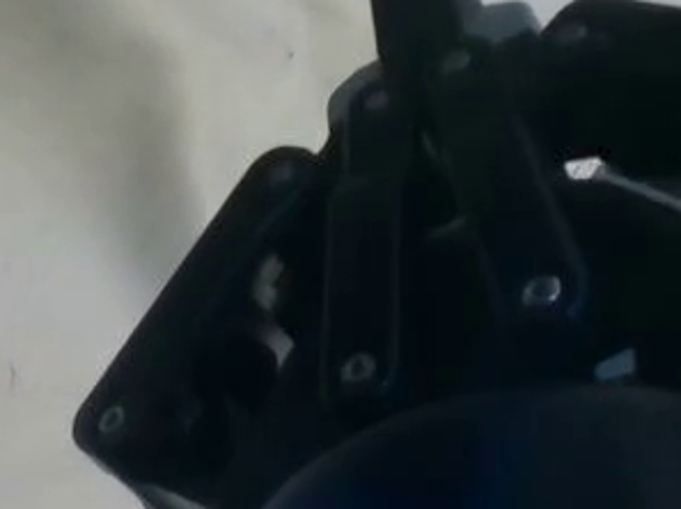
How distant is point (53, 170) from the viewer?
62.0cm

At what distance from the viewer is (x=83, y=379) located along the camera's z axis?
2.230 ft

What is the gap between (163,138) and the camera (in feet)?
2.148

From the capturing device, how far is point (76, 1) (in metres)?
0.593

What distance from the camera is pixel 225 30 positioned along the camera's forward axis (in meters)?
0.654

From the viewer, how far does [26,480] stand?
68.0cm

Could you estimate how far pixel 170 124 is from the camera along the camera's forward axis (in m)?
0.654

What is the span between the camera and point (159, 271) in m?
0.684

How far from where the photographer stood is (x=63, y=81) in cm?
60.5
